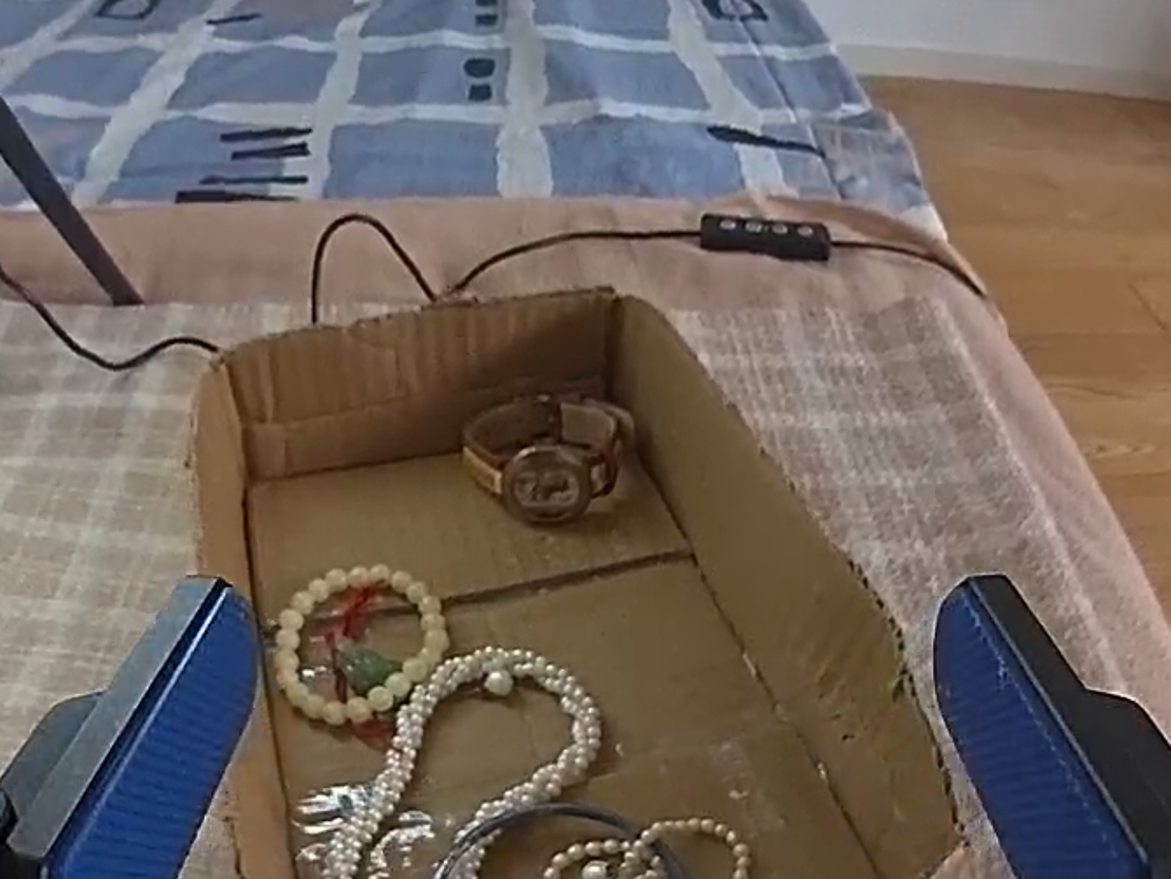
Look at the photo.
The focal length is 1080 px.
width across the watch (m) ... 0.058
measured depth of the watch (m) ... 0.374
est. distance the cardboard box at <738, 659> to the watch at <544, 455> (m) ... 0.098
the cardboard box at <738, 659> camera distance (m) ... 0.336
